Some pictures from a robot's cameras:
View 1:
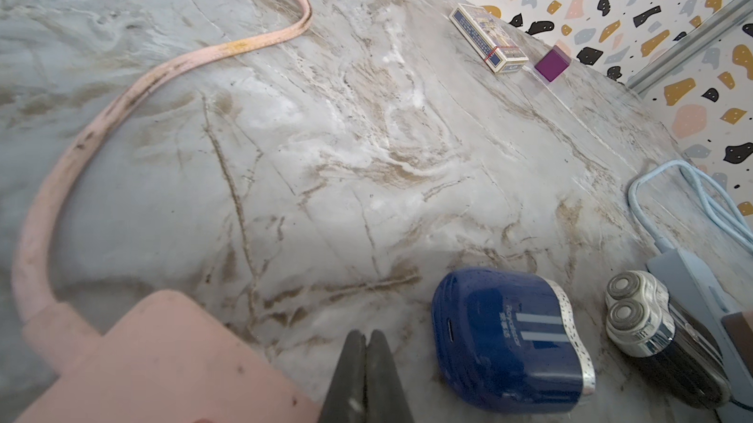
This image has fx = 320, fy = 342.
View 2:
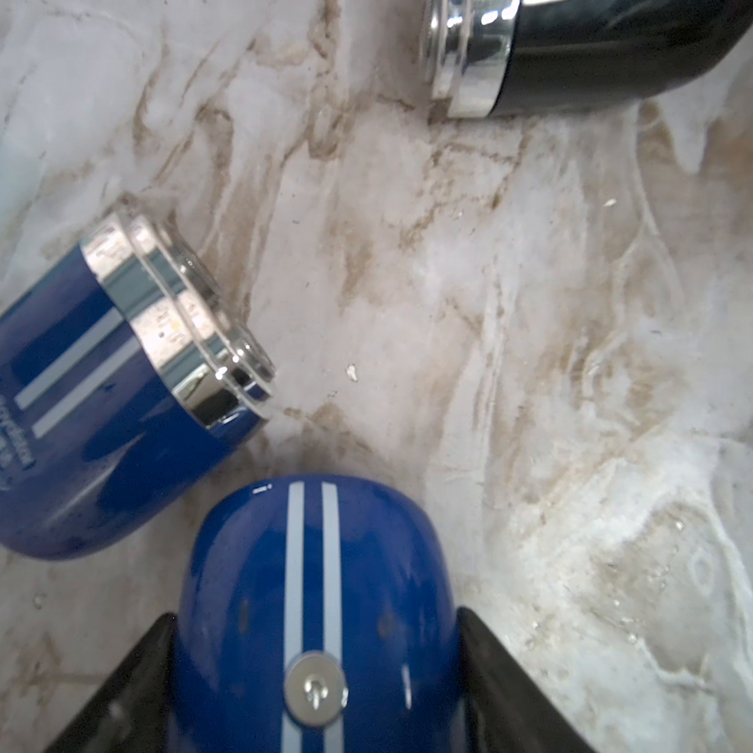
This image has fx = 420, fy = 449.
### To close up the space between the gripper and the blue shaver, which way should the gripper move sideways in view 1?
right

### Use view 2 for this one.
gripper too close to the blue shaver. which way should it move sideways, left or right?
right

